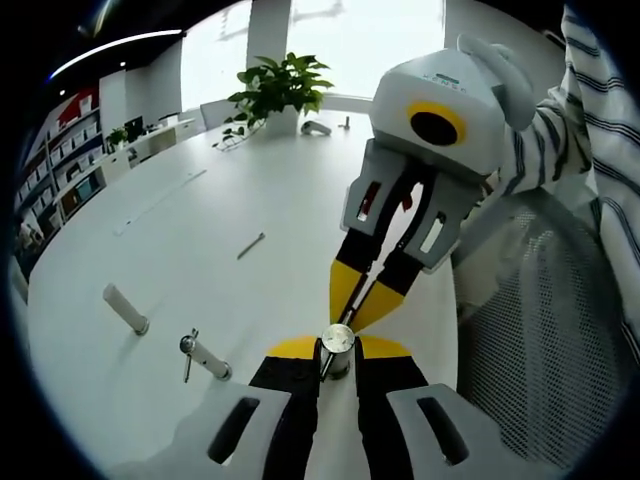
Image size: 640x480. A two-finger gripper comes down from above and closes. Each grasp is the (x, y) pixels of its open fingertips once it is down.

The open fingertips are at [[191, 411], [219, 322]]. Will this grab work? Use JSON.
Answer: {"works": true}

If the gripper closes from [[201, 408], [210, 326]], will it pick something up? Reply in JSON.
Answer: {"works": true}

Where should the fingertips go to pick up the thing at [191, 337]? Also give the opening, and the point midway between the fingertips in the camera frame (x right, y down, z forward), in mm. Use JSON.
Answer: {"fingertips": [[179, 354], [238, 362]], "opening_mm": 53, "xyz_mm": [-94, 84, 119]}

